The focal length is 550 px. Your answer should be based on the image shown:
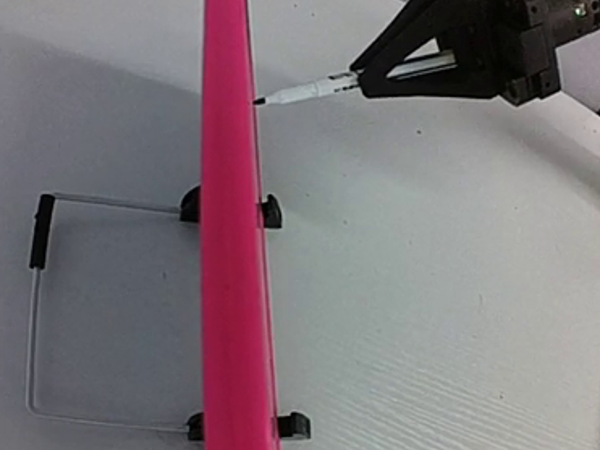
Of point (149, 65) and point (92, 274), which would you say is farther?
point (149, 65)

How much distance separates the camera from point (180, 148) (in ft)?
1.40

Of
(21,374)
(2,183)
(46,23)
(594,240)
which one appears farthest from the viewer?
(594,240)

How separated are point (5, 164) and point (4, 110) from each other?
5.8cm

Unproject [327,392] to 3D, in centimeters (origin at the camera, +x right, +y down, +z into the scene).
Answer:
(1.9, 10.9, 34.9)

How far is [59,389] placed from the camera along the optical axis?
302 millimetres

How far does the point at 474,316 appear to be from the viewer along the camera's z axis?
16.39 inches

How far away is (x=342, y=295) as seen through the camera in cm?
39.3

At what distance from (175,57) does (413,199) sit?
249mm

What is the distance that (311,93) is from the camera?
0.30m

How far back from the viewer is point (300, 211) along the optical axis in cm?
42.4

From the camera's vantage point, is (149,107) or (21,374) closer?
(21,374)

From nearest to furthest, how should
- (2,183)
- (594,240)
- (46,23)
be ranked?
(2,183) < (46,23) < (594,240)

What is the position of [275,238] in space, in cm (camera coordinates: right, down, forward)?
(-1.8, 1.0, 40.4)

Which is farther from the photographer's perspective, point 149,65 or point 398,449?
point 149,65

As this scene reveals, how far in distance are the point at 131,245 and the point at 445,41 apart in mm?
244

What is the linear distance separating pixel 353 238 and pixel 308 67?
0.20 m

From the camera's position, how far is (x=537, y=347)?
417mm

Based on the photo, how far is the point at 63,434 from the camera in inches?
11.32

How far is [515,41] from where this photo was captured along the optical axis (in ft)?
0.87

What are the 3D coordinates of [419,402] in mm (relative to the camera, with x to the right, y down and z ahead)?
(84, 122, 363)

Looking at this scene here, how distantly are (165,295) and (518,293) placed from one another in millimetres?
289

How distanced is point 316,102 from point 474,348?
0.26m
